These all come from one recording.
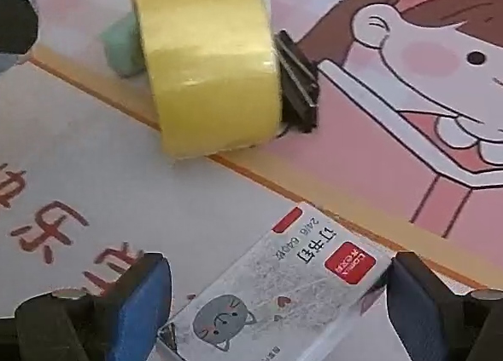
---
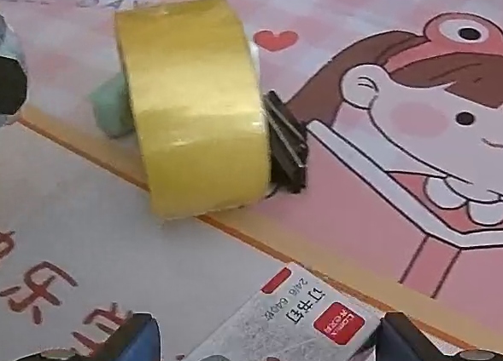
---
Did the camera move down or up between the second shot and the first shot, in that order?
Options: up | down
down
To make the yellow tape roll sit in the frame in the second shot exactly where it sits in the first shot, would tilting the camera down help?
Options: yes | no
yes
